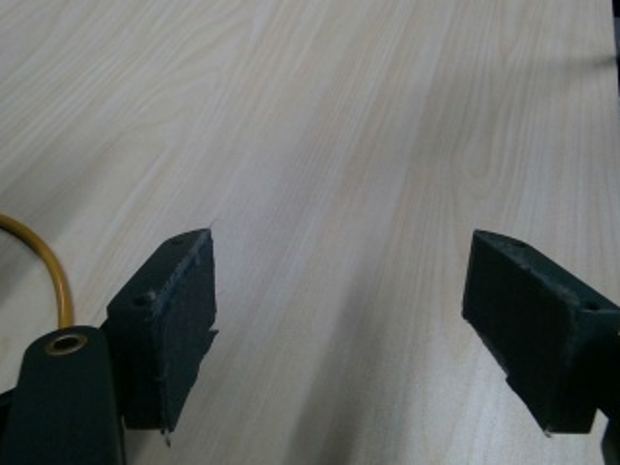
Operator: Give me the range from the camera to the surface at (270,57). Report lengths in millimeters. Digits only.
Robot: 266
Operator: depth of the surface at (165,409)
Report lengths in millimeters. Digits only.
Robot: 74
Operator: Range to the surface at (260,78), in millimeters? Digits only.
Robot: 255
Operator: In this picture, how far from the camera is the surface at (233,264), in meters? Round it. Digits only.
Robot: 0.19
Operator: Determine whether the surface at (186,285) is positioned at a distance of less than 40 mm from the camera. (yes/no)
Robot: No
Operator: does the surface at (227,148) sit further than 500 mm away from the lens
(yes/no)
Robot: No
